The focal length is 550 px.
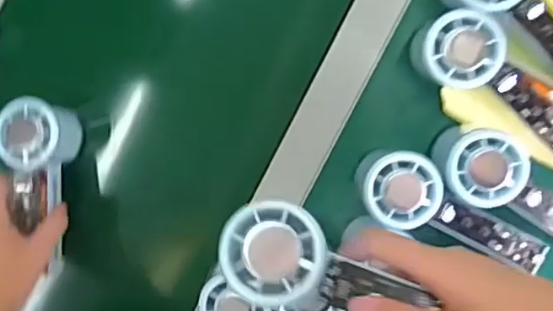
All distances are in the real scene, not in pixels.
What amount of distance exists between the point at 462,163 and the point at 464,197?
0.027m

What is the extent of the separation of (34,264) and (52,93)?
0.238m

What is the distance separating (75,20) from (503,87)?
448mm

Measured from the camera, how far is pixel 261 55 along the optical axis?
1.112 meters

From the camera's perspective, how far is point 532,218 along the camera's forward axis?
0.446m

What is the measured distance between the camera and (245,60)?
3.651ft

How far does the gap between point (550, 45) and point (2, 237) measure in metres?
0.456

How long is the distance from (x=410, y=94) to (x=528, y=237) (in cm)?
14.4

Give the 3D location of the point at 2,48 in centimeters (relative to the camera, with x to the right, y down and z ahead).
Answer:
(-27.5, -10.8, 53.5)

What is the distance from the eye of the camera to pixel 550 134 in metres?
0.438

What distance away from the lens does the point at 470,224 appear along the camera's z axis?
1.478ft

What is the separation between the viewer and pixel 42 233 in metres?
0.467

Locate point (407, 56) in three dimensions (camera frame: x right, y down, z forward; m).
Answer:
(0.111, -0.087, 0.477)

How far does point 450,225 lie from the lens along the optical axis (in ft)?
1.463

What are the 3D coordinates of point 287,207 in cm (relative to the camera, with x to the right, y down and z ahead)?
(0.6, 2.8, 31.8)

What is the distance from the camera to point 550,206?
443 mm

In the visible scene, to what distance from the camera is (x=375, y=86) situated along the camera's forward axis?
1.593 ft

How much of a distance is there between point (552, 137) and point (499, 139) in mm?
50
